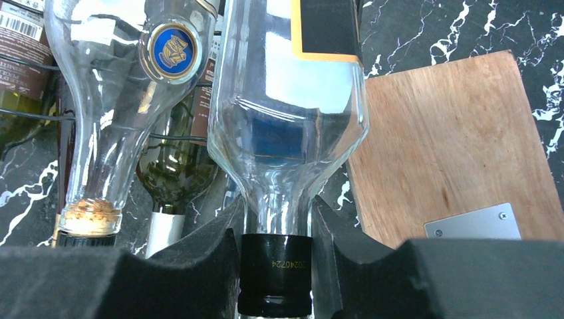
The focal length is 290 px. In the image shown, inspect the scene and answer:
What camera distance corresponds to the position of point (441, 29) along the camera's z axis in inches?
13.72

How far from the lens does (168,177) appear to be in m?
0.255

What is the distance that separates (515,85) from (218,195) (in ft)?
1.195

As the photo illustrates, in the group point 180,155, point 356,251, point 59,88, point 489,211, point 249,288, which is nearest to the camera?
point 356,251

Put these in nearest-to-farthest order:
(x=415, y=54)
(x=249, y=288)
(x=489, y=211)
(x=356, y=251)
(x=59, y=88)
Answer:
(x=356, y=251), (x=249, y=288), (x=59, y=88), (x=489, y=211), (x=415, y=54)

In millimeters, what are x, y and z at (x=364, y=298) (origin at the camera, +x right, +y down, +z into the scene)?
(16, 26, 55)

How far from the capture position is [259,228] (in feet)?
0.378

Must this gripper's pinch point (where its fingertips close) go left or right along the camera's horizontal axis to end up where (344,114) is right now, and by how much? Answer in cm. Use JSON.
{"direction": "right", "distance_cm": 2.7}

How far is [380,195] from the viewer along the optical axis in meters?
0.313

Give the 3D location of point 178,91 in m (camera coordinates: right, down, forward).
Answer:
(-0.062, -0.042, 0.171)

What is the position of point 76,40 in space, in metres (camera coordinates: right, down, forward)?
(-0.107, -0.063, 0.148)

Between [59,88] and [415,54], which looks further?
[415,54]

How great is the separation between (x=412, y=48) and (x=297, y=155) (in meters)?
0.306

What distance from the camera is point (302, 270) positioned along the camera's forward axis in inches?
4.38

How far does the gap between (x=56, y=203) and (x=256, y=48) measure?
12.77 inches

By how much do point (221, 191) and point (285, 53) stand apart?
0.231 m

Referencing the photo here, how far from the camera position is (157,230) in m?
0.252

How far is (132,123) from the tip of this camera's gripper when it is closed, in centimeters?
9.5

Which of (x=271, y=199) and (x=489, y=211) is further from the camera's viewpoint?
(x=489, y=211)

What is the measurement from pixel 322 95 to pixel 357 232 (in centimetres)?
5.5

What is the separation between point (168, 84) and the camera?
0.165 m

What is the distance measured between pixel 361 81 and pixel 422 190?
237 mm

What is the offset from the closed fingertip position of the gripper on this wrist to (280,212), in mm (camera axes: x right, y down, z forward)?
(1, 1, -34)

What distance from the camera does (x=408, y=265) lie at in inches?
1.49

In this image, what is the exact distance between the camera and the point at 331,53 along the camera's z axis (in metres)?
0.116

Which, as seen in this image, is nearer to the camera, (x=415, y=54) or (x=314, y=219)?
(x=314, y=219)

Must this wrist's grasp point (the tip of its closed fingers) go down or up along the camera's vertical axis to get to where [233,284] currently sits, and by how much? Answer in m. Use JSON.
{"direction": "down", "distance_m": 0.021}
